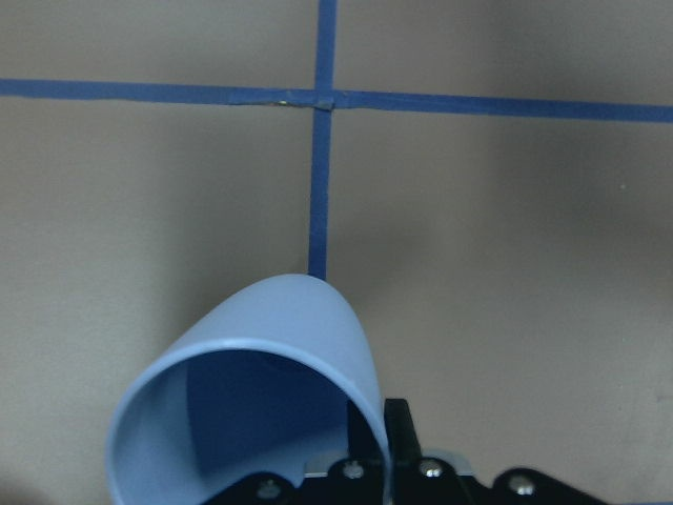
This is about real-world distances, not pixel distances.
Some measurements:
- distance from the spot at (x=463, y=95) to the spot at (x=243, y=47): 12.4 cm
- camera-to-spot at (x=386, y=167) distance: 27.9 cm
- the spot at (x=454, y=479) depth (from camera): 11.8 cm
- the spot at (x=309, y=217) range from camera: 27.8 cm
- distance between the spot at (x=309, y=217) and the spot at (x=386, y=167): 5.2 cm
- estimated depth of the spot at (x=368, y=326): 28.6 cm
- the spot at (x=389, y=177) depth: 27.9 cm
